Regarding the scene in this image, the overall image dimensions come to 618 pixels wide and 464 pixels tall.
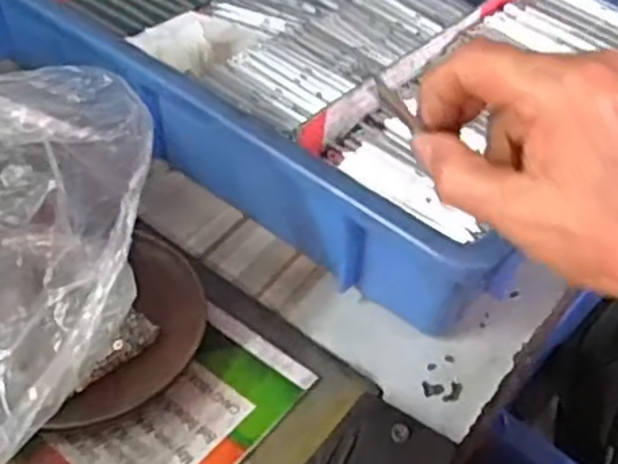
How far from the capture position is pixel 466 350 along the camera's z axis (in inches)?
15.71

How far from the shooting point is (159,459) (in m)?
0.346

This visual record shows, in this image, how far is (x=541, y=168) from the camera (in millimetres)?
266

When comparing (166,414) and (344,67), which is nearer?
(166,414)

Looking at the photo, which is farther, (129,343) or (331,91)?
(331,91)

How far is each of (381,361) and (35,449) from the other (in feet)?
0.529

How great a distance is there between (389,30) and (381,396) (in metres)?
0.269

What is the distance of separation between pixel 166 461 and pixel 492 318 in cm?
17.7

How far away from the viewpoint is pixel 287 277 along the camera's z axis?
42.5 centimetres

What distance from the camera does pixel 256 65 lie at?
48.6cm

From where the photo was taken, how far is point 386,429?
351 millimetres

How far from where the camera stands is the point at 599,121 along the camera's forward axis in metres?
0.251

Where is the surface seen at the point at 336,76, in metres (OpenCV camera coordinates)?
(0.017, -0.094, 0.483)

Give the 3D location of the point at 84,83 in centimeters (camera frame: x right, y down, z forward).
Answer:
(-9.2, -6.1, 32.9)

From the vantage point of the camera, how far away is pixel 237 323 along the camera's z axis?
399 millimetres

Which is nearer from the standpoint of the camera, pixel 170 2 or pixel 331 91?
pixel 331 91

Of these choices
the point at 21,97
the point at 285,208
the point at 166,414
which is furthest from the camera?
the point at 285,208

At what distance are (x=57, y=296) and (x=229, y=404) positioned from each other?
0.091 metres

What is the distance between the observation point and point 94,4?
1.929ft

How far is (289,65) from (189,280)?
0.160 meters

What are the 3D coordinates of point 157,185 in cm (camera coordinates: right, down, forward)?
(-8.8, -2.8, 46.9)

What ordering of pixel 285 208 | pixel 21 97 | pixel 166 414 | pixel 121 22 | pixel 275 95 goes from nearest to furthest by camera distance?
pixel 21 97 < pixel 166 414 < pixel 285 208 < pixel 275 95 < pixel 121 22
